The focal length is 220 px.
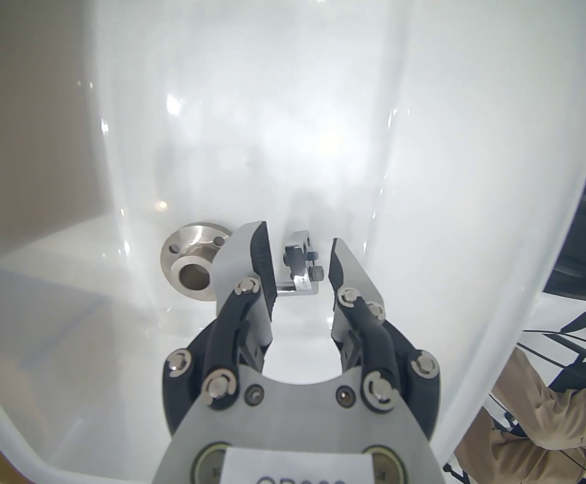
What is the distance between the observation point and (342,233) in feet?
0.485

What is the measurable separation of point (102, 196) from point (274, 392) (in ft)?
0.478

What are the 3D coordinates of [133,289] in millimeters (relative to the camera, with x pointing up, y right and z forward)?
(-33, -111, 154)

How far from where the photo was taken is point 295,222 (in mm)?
143

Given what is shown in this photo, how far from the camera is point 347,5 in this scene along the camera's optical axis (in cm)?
10.1

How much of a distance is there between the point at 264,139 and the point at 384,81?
7.3 centimetres

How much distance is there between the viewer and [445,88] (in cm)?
11.8

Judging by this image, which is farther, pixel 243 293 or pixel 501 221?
pixel 501 221

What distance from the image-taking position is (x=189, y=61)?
0.105 m

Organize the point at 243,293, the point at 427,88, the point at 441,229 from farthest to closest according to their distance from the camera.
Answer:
the point at 441,229 > the point at 427,88 > the point at 243,293

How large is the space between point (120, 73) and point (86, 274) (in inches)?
5.09

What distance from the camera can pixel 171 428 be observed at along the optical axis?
5.8cm

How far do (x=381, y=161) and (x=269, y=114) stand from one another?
2.80 inches

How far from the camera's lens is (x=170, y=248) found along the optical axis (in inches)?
5.30

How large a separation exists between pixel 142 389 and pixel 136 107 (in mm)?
231

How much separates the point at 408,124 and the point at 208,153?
0.385ft

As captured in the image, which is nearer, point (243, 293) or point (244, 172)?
point (243, 293)

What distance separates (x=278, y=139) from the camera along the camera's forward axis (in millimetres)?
123

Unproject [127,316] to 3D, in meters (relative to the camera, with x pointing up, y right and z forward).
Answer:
(-0.056, -0.123, 0.162)

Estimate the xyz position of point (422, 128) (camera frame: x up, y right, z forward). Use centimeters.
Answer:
(6.8, 8.0, 12.6)

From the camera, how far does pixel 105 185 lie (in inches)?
4.95

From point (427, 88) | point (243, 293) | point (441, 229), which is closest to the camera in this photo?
point (243, 293)
